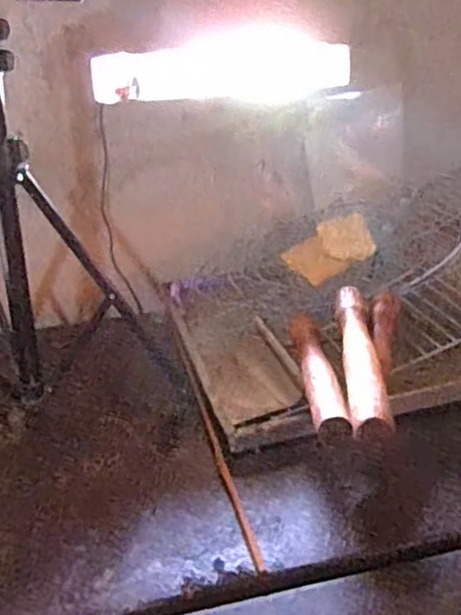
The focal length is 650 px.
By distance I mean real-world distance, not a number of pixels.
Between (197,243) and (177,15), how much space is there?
358 millimetres

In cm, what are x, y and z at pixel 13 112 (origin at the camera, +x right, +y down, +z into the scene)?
(-31.8, -28.6, 92.1)

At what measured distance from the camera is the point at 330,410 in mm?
585

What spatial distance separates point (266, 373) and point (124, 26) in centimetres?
54.4

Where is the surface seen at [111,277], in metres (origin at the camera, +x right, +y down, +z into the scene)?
(-0.192, -0.049, 1.040)

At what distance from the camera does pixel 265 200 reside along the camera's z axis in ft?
3.418

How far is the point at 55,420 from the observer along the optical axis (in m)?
0.747

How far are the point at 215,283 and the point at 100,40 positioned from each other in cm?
40.7

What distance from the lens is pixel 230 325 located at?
902mm

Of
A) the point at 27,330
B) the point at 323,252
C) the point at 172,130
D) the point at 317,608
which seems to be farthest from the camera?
the point at 172,130

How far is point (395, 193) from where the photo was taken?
3.423ft

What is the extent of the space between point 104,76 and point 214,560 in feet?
2.238

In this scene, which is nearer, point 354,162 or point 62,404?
point 62,404

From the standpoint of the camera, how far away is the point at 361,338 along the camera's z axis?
2.169ft

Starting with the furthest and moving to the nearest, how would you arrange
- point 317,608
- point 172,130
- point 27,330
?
point 172,130, point 27,330, point 317,608

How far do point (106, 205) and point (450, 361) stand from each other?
21.72 inches

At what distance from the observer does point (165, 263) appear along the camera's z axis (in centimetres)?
105.9

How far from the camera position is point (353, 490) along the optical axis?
24.01 inches

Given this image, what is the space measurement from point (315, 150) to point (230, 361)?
40.4cm

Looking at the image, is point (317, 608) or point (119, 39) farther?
point (119, 39)

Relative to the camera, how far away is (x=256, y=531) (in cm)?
57.2

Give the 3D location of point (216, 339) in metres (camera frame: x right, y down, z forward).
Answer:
(-0.019, 0.041, 0.866)

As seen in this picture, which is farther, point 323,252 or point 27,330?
point 323,252
